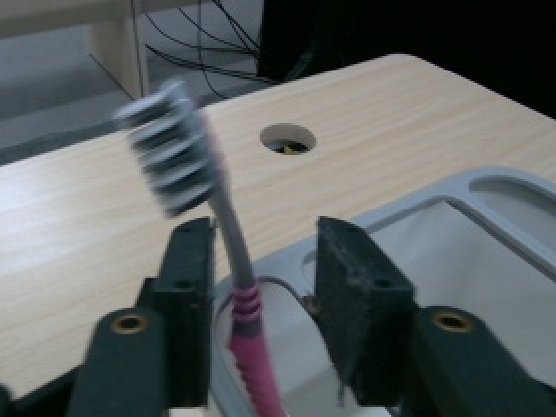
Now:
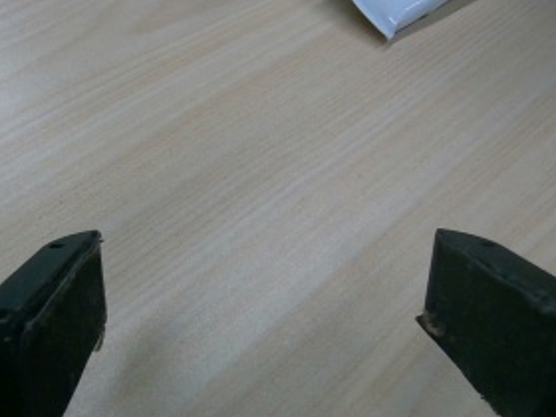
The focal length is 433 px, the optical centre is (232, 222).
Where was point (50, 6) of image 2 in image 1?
out of view
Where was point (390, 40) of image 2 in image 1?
out of view
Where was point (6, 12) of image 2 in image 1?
out of view
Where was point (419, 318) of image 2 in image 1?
on the gripper
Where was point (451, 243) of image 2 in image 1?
on the gripper
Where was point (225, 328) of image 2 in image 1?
out of view
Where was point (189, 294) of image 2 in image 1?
out of view
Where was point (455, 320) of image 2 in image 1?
on the gripper
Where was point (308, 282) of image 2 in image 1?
out of view
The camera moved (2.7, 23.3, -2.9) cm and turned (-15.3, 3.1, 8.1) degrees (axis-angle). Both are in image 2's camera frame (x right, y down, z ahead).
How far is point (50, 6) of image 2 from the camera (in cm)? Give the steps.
Match in image 1: out of view, so can't triangulate
Estimated depth ≈ 19.7 cm
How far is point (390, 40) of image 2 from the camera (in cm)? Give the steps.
Match in image 1: out of view, so can't triangulate
Estimated depth ≈ 18.7 cm
